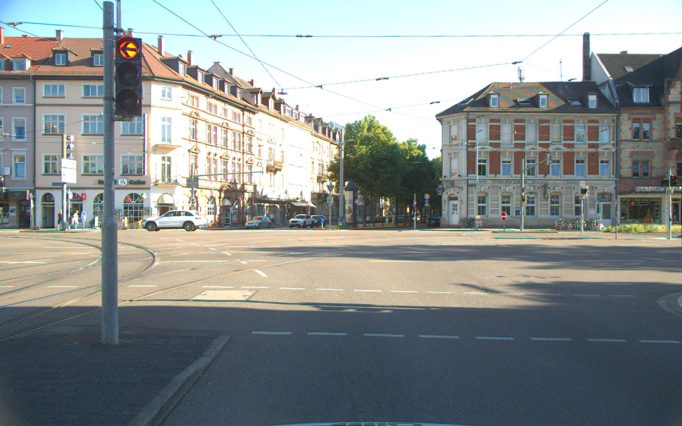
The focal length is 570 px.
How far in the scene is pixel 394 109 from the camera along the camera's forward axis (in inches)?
931

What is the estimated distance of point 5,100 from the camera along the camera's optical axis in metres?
56.9

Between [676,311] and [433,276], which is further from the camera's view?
[433,276]

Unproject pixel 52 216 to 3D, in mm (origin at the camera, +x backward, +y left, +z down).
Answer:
(-59338, 30425, 665)

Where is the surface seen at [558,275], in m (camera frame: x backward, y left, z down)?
(-13.79, -5.10, 1.51)

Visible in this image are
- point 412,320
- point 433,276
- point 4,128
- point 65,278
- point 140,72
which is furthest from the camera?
point 4,128

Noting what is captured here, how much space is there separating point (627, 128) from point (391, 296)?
56298 mm

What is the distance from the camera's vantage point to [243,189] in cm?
7314

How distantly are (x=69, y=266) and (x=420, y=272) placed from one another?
28.9 feet

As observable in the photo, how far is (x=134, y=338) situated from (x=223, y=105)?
64.2m

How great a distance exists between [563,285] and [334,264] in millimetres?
5942

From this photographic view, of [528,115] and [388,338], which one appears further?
[528,115]

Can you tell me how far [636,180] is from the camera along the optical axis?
58.2 m

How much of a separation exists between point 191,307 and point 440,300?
4060mm

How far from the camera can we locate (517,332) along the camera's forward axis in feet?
24.3

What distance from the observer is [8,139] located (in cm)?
5691

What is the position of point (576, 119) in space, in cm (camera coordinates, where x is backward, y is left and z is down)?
(-5817, -2332, -876)

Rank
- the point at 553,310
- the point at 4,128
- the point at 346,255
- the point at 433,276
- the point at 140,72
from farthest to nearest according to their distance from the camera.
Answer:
the point at 4,128
the point at 346,255
the point at 433,276
the point at 553,310
the point at 140,72

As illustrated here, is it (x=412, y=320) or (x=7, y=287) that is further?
(x=7, y=287)

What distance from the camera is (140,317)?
7.60 m

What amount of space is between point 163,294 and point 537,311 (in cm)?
610

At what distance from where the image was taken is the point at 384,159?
6978cm

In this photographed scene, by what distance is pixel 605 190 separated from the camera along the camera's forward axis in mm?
58183
